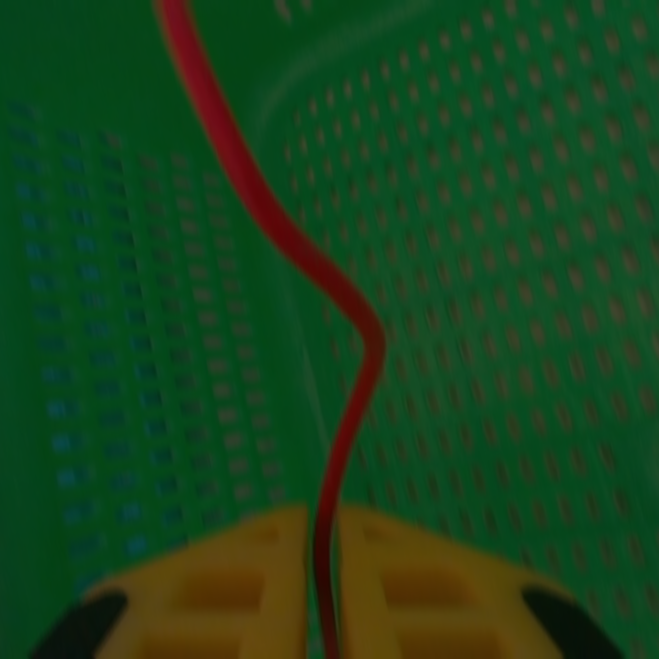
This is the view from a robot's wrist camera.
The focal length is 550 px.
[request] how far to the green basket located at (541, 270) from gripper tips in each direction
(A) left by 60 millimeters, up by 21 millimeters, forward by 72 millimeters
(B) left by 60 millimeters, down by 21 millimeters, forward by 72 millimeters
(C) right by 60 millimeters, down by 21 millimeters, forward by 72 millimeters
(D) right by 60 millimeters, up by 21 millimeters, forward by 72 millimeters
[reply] (D) right by 60 millimeters, up by 21 millimeters, forward by 72 millimeters
